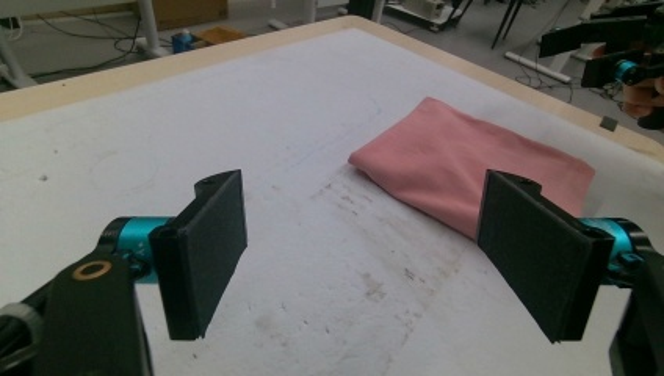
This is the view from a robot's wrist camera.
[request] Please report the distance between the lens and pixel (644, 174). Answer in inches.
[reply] Roughly 16 inches from the viewpoint.
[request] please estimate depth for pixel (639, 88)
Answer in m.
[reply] Somewhere near 0.32 metres.
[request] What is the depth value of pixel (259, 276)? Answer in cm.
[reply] Somewhere near 22 centimetres.
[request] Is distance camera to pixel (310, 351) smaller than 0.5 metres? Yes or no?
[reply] yes
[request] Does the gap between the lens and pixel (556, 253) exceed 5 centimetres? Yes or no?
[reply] yes
